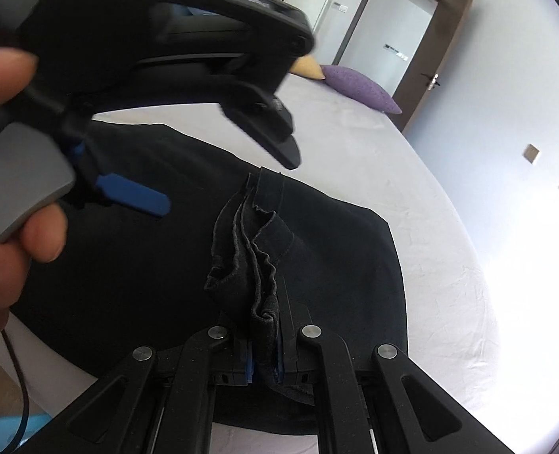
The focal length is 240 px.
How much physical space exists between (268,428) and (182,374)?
11.5 cm

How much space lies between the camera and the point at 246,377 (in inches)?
2.77

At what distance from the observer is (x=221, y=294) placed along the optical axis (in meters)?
0.094

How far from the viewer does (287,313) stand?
9.4 centimetres

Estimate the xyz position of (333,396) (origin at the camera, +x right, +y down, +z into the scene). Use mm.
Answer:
(15, 45, 53)

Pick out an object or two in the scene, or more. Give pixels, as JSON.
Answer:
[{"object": "stacked hems", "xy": [257, 243]}]

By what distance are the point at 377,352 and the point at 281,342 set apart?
34mm

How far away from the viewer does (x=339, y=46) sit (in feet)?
6.695

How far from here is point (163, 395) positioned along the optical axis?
0.060 meters

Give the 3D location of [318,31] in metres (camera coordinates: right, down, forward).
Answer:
(0.417, -1.927, 1.847)

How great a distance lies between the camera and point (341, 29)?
6.172 ft

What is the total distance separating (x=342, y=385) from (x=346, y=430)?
1.6 centimetres

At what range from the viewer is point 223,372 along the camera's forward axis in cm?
6.9

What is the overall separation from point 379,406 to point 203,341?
0.063 meters

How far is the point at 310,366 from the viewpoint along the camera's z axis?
0.070 metres
